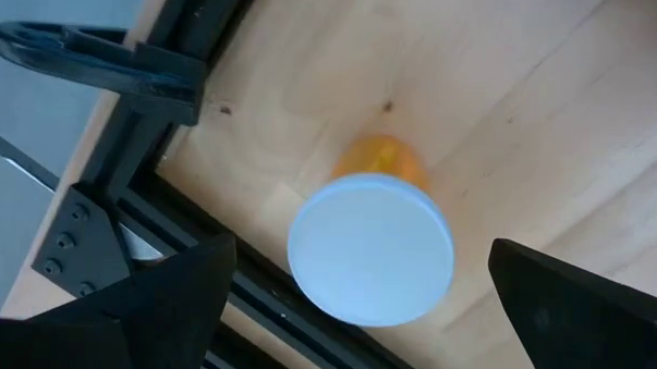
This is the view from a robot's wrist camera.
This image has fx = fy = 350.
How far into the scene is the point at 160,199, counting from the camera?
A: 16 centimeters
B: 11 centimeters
A: 16 centimeters
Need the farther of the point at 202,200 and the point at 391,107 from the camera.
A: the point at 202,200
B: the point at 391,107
A: the point at 202,200
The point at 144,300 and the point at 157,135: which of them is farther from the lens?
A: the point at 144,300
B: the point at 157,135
B: the point at 157,135
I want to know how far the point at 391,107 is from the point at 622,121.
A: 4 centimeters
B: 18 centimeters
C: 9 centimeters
C: 9 centimeters
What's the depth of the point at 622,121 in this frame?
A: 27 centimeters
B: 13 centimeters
B: 13 centimeters
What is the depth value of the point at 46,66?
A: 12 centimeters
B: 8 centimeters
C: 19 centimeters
A: 12 centimeters
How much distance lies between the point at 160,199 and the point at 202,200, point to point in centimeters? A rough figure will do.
2 centimeters
